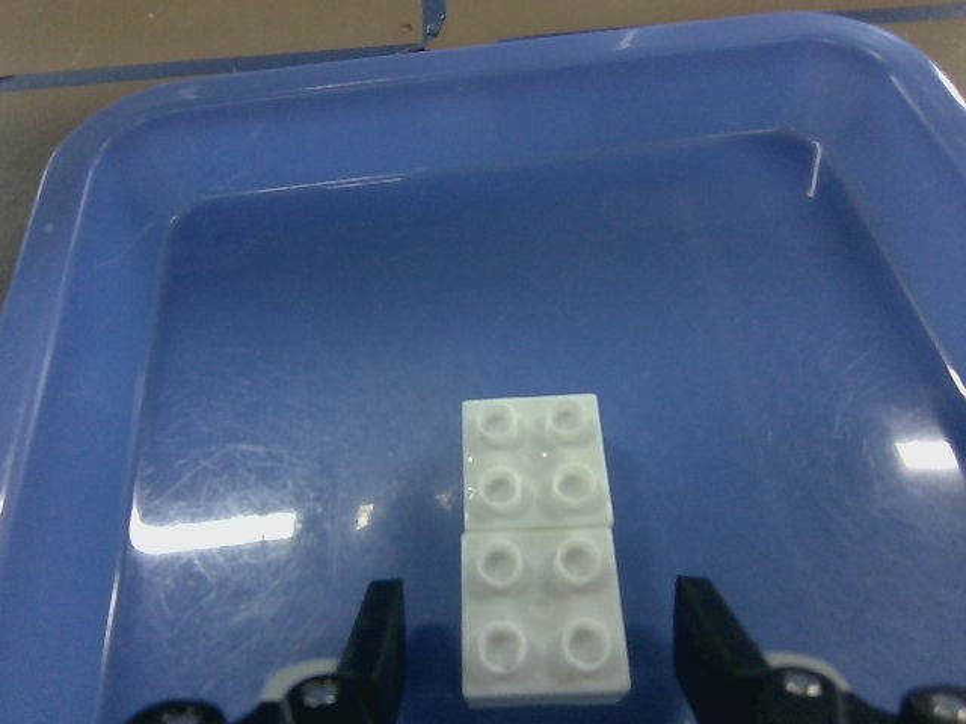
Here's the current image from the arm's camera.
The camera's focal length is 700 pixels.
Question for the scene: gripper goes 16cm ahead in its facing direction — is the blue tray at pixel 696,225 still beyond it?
nope
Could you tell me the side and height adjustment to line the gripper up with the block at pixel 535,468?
0.1cm left and 3.5cm up, then it's aligned.
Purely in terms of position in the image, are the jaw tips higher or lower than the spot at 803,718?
In the image, the jaw tips appear higher than the spot at 803,718.
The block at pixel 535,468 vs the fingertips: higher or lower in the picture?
The block at pixel 535,468 is higher in the picture.
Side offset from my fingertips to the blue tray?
Probably 5.3cm right.
